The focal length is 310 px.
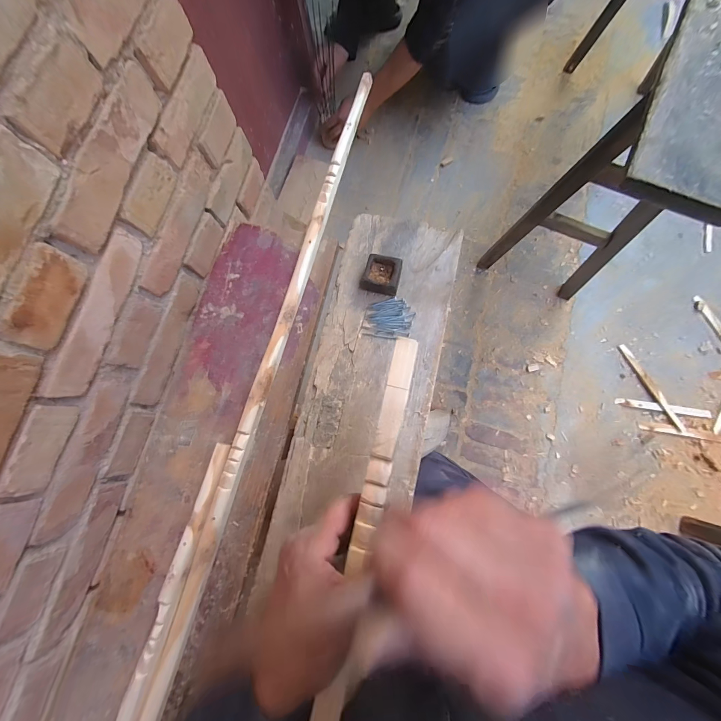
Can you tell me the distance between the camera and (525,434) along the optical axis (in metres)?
0.847

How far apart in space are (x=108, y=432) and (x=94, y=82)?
0.436 meters

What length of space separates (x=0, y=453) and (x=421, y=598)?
458mm

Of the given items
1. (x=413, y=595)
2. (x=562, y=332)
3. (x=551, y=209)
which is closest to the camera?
(x=413, y=595)

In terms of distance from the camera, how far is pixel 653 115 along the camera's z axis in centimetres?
40.8

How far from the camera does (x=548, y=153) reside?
1066 millimetres

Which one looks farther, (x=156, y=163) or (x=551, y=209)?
(x=551, y=209)

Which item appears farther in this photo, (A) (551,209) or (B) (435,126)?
(B) (435,126)

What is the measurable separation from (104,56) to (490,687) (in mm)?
617

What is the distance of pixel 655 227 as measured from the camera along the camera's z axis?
37.73 inches

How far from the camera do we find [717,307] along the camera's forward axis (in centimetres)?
90.3

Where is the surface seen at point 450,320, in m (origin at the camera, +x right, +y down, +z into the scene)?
(0.271, -0.120, 0.922)

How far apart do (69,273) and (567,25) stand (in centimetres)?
192.5

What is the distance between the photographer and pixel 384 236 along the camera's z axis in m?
0.457

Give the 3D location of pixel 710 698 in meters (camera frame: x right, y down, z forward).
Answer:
(0.202, 0.195, 0.177)

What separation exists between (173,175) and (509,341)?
2.861 ft

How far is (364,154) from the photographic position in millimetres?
1087

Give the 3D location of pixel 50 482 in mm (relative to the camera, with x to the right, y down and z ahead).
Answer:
(-392, 154, 389)

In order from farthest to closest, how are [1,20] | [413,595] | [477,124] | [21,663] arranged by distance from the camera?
[477,124] → [21,663] → [1,20] → [413,595]

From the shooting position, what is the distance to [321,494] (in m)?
0.385

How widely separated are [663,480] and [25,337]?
1313 millimetres

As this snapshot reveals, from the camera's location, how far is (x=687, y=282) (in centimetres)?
94.0

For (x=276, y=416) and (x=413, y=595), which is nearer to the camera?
(x=413, y=595)
